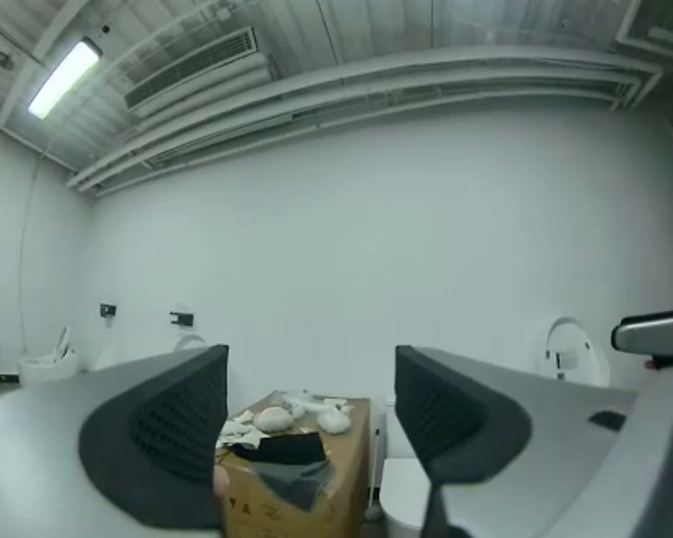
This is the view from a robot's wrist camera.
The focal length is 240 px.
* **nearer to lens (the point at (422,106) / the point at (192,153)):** the point at (422,106)
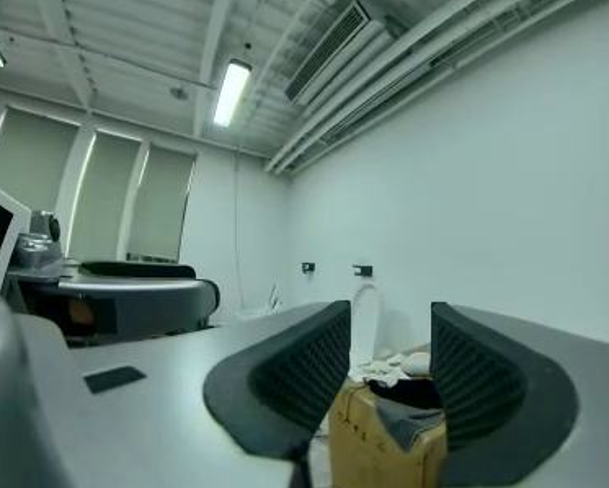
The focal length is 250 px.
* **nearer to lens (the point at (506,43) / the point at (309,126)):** the point at (506,43)
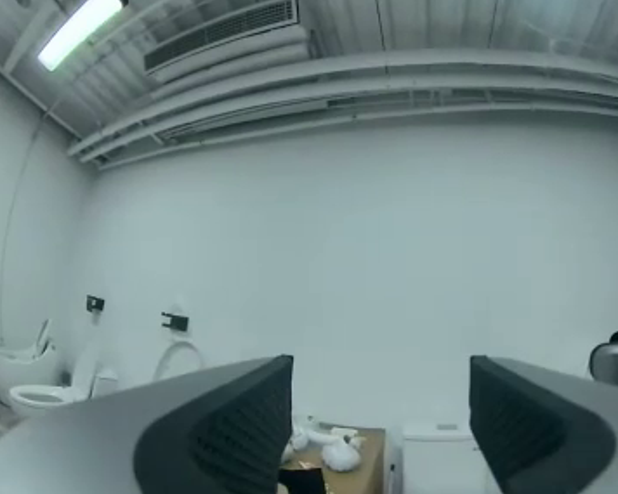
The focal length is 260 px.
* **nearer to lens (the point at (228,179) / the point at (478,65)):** the point at (478,65)
